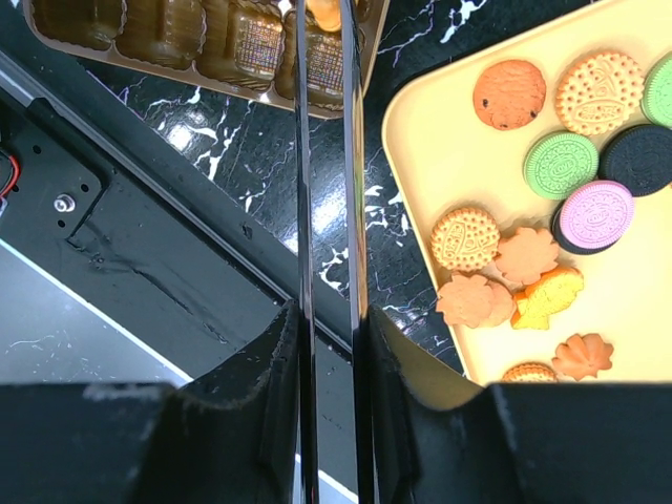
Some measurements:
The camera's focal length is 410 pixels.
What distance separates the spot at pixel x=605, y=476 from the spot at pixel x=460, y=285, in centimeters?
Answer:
Looks like 27 cm.
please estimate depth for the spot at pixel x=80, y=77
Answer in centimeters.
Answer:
It's about 29 cm away.
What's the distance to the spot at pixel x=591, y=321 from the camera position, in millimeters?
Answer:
It's about 318 mm away.
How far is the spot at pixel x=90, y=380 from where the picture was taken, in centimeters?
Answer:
Maybe 40 cm.
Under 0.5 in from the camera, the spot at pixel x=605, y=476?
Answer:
no
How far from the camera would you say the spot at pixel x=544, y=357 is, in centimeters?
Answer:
The spot at pixel x=544, y=357 sits about 34 cm away.
